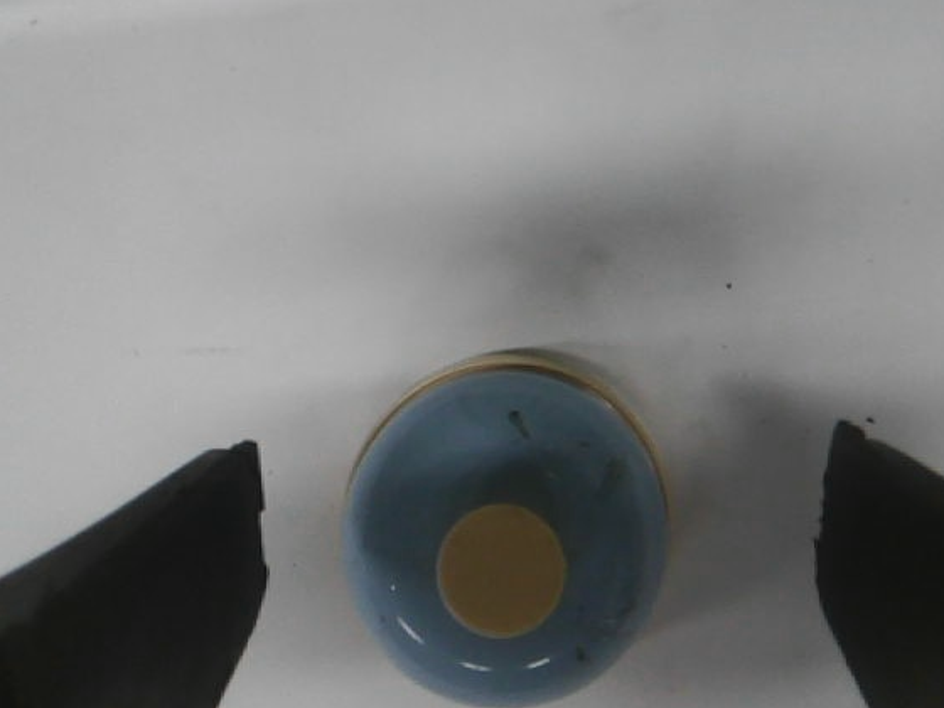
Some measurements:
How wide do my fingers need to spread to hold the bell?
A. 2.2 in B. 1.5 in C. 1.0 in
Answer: A. 2.2 in
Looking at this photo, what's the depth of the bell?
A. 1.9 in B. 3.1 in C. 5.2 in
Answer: C. 5.2 in
